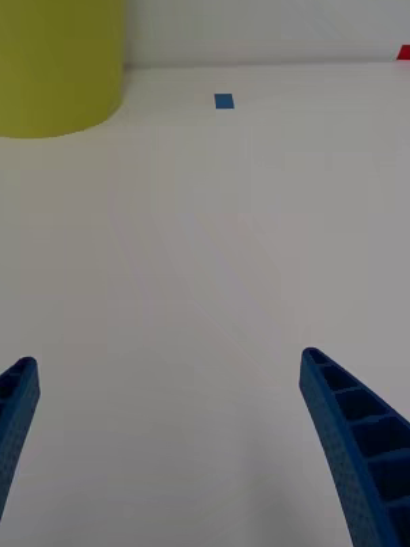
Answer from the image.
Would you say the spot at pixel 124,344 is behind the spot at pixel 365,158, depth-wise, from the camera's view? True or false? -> false
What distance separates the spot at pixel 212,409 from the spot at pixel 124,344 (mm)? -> The distance is about 61mm.
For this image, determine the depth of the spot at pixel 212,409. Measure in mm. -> Somewhere near 267mm.
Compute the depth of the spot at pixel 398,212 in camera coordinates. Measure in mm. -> I'd estimate 397mm.
